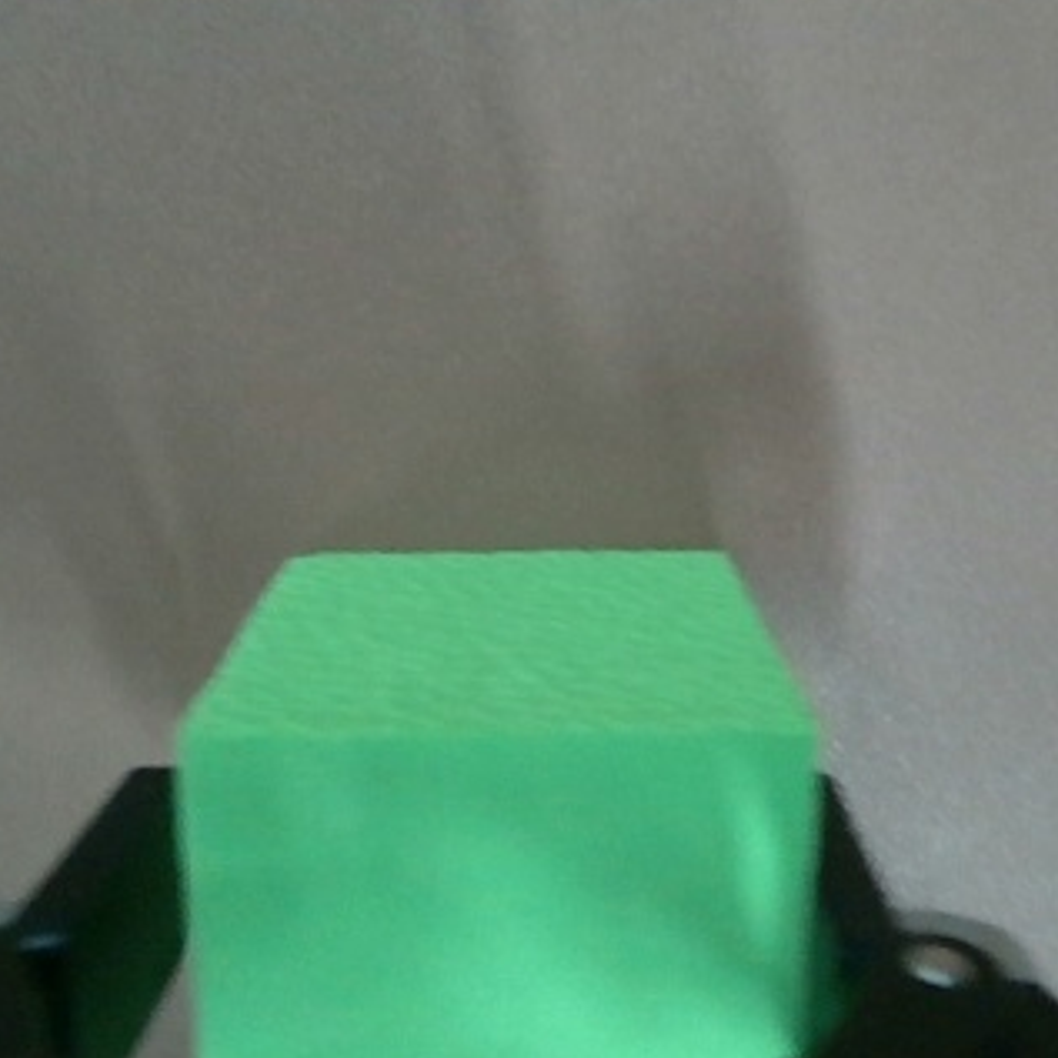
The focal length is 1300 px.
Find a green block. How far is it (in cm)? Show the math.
Pixel: (502, 792)
Opposite edges: (185, 864), (812, 864)
Size in the image = 812 - 185 = 627 px
Physical size ≈ 5.6 cm
Distance from the camera = focal length × physical size / size in the image = 1300 × 5.6 / 627 = 11.6 cm
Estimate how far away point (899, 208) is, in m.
0.17
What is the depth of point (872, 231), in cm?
17.3
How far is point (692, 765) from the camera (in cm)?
11.5
